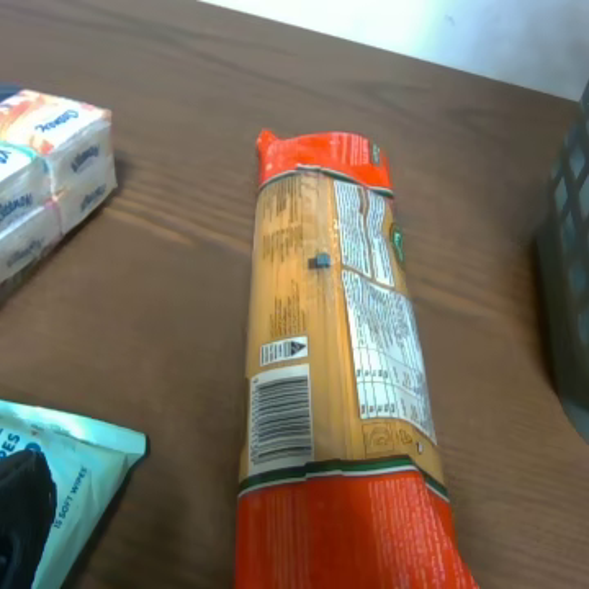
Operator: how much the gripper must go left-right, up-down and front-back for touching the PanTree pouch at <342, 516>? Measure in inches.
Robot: Right by 0.5 inches, down by 2.9 inches, forward by 2.3 inches
